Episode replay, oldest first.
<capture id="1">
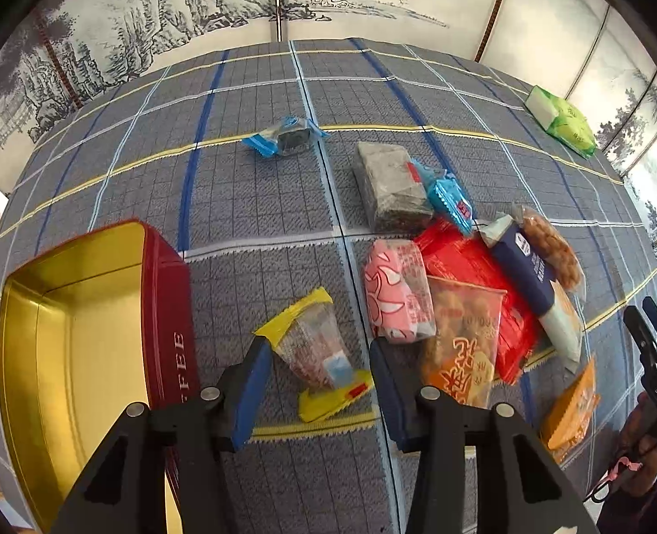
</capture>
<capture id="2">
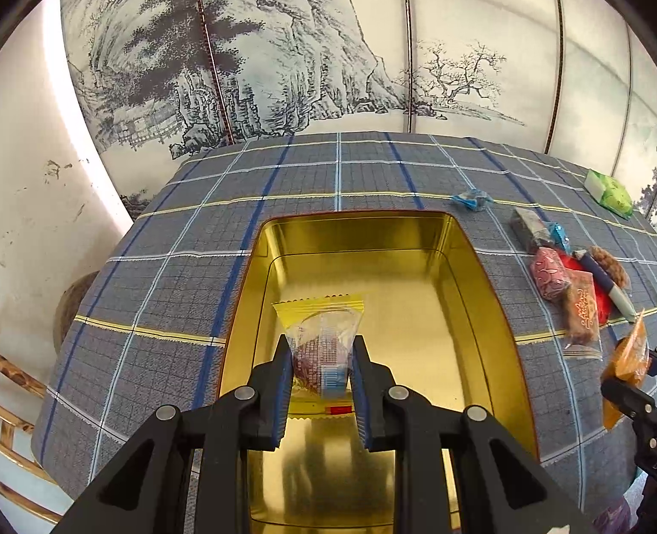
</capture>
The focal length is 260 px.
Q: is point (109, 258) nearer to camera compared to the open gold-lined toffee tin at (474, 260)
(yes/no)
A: No
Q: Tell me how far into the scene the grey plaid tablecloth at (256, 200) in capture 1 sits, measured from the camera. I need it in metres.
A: The depth is 0.171 meters.
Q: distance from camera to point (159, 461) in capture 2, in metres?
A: Somewhere near 0.042 meters.
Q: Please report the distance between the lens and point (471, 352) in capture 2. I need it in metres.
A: It's about 0.178 meters away.
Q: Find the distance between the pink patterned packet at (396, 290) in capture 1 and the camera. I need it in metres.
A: That's 0.118 meters.
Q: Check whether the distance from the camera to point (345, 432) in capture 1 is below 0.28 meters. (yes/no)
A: Yes
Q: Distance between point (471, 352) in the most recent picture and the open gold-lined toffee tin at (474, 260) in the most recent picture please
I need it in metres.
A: It comes to 0.072 meters.
